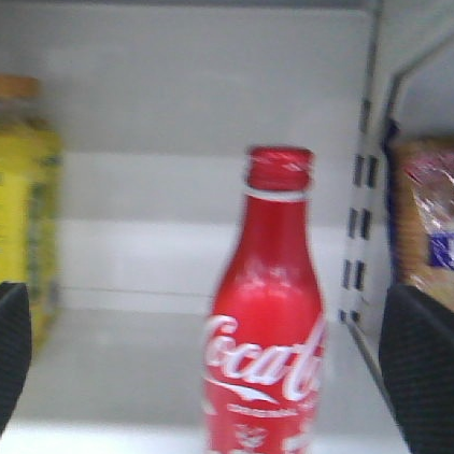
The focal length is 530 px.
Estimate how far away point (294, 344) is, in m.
0.220
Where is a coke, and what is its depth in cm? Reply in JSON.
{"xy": [266, 329], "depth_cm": 21.8}
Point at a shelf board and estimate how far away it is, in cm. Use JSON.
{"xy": [113, 389], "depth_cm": 36.9}
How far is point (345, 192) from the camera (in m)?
0.476
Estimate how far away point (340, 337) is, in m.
0.465
